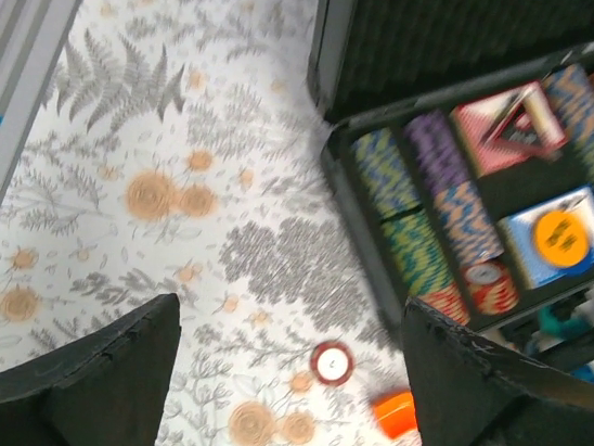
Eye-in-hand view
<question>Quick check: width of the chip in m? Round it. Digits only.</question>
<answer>0.04</answer>
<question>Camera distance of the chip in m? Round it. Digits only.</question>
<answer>0.42</answer>
